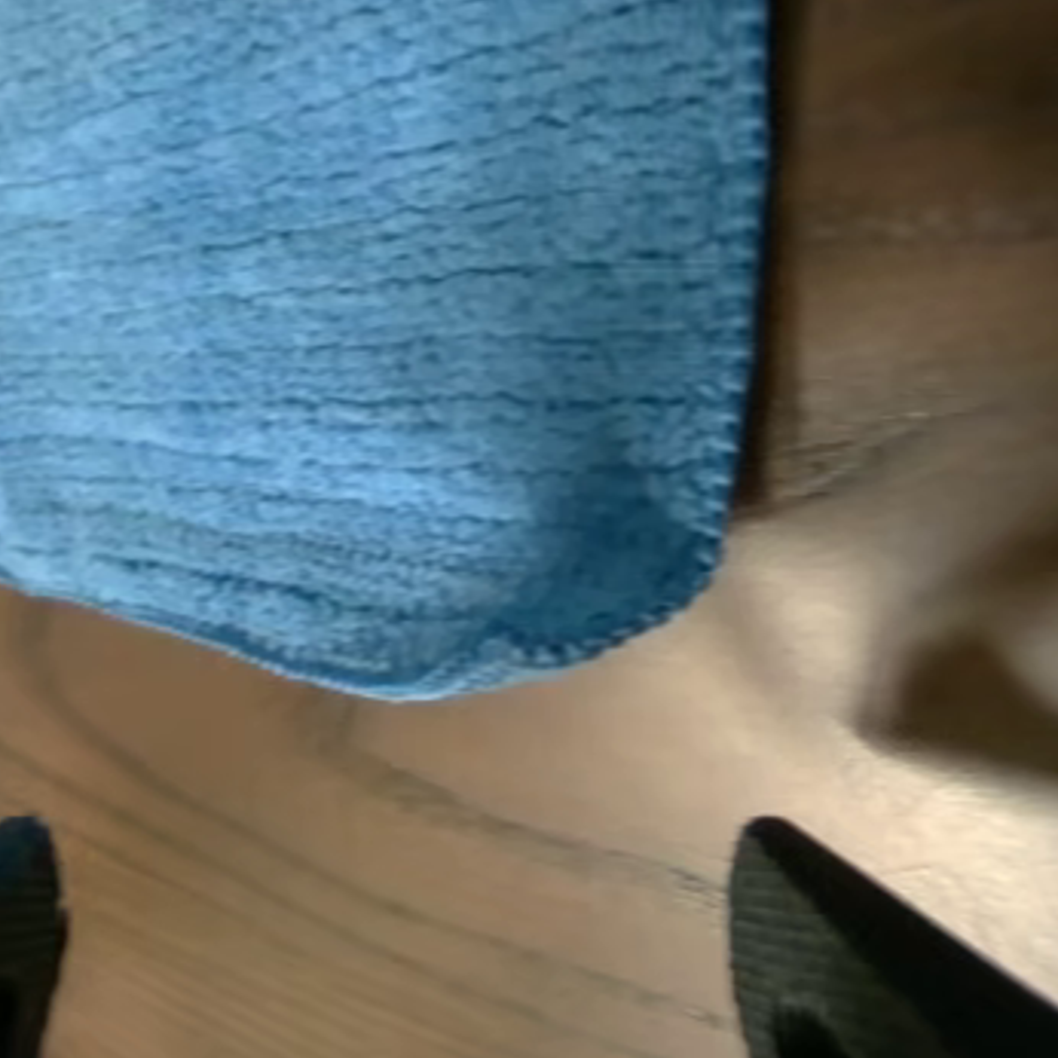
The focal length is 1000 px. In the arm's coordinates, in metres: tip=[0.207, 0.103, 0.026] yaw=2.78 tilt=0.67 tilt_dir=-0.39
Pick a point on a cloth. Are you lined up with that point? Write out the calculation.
Cloth: at (240, 276)
Spot straight below the gripper: (592, 705)
Error right in the image: about -0.055 m
Error up in the image: about 0.047 m
Image right, in the arm's axes = (cos(yaw), sin(yaw)) = (cos(2.78), sin(2.78)) = (-0.935, 0.354)
Image up, in the arm's axes = (-sin(yaw), cos(yaw)) = (-0.354, -0.935)
Move = error right * image right + error up * image up = -0.055 * (-0.935, 0.354) + 0.047 * (-0.354, -0.935) = (0.035, -0.063) m
Goal = tip + move = (0.207, 0.103) + (0.035, -0.063) = (0.242, 0.040) m
Distance to move = sqrt(0.035^2 + (-0.063)^2) = 0.072 m
Lined up (within 0.02 m)? 0.072 >= 0.02, so no
